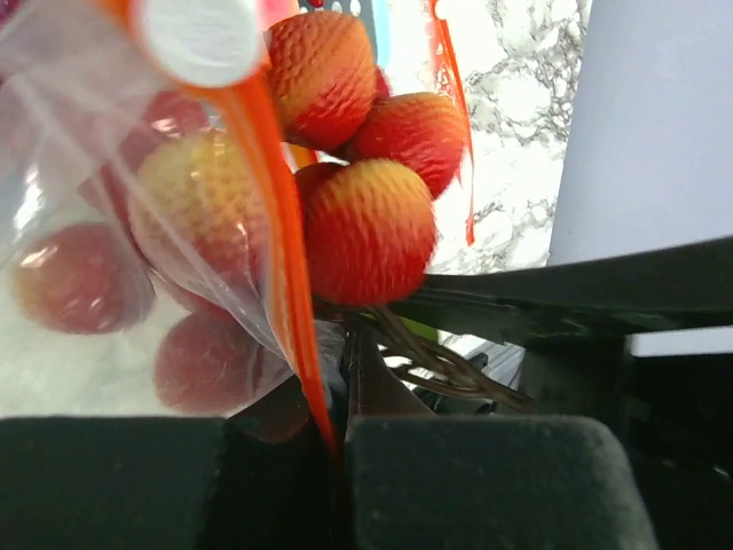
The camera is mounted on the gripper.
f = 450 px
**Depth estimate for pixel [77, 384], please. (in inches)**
Roughly 11.3 inches.

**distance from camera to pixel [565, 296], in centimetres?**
Roughly 12.9 centimetres.

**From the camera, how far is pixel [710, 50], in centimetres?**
Roughly 52.1 centimetres.

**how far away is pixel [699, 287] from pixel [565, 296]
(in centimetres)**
Roughly 3.2 centimetres.

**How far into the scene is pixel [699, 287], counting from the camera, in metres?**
Roughly 0.112 metres.

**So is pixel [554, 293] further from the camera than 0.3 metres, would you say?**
No.

